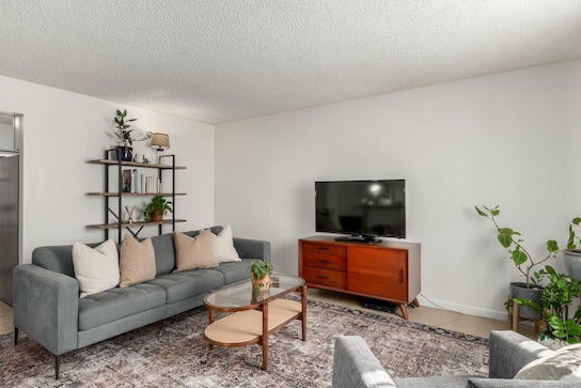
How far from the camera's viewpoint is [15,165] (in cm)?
368

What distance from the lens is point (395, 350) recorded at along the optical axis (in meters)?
2.75

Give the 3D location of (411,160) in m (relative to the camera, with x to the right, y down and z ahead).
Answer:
(1.41, -0.39, 3.94)

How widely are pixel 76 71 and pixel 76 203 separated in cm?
157

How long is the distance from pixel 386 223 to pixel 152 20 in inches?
117

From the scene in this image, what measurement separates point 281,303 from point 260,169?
8.18 ft

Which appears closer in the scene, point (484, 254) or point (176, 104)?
point (484, 254)

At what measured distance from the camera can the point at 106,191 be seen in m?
4.18

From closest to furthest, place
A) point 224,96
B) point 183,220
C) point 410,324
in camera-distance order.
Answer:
point 410,324 < point 224,96 < point 183,220

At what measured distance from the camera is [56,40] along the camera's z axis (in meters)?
2.56

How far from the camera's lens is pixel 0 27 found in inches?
92.4

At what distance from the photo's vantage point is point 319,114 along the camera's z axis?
15.2 ft

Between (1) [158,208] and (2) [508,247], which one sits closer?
(2) [508,247]

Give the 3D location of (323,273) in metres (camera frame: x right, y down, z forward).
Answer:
(0.38, 0.94, 4.00)

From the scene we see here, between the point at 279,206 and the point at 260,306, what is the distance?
2.54m

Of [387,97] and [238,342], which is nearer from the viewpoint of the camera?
[238,342]

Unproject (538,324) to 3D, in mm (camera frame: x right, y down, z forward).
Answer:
(2225, 1169, 3091)

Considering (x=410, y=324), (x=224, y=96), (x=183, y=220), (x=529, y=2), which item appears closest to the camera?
(x=529, y=2)

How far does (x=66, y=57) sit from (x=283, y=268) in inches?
142

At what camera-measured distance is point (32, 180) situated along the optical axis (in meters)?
3.54

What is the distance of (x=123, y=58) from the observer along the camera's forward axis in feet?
9.58

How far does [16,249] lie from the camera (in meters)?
3.63

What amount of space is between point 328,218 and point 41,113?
3.50 metres
